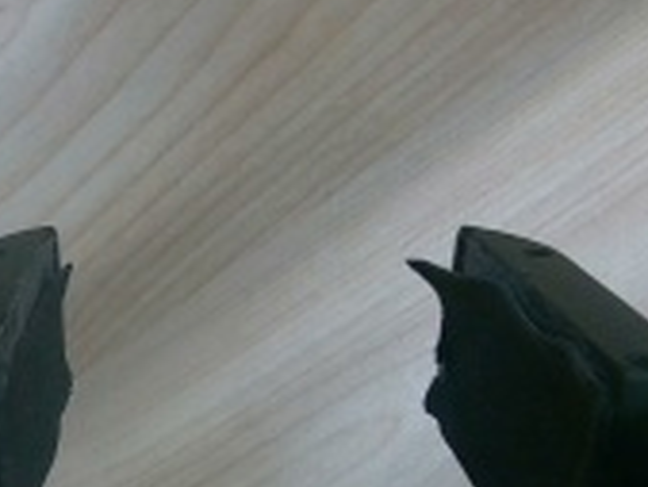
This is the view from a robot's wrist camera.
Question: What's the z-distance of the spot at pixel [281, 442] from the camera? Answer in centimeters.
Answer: 17.9 centimeters.

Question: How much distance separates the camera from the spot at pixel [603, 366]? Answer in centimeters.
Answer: 8.4 centimeters.

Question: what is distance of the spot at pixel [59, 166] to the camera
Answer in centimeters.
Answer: 17.4 centimeters.

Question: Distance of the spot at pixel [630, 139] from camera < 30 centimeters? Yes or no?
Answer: Yes.

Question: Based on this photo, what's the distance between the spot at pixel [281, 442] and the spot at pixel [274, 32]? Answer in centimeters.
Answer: 8.9 centimeters.

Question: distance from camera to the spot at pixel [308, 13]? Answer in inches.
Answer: 7.3 inches.

